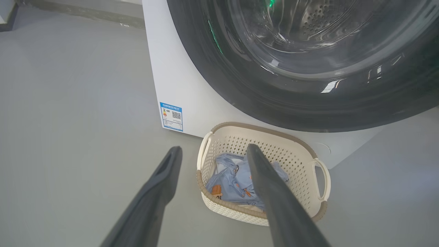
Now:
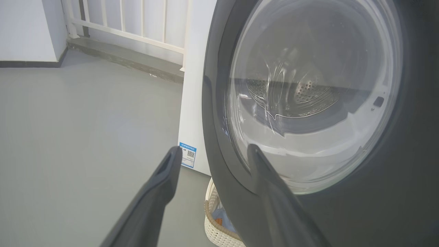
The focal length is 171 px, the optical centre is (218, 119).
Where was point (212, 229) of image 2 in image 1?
[209, 202]
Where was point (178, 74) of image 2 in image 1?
hidden
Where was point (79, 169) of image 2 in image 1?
[49, 148]
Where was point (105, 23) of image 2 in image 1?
out of view
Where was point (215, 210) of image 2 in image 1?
[212, 177]
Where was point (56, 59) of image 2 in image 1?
[4, 20]
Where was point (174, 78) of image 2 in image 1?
hidden
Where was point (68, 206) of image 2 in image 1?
[43, 192]
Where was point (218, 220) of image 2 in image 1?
[217, 187]
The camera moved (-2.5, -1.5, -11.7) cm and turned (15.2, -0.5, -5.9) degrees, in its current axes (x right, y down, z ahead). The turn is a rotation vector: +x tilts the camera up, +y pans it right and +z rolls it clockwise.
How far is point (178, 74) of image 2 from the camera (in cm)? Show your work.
Same point in image 1: hidden, so can't triangulate
Depth ≈ 118.1 cm
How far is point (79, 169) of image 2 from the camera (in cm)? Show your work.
Same point in image 1: (49, 148)
Lens distortion: too large to triangulate
Depth ≈ 55.9 cm
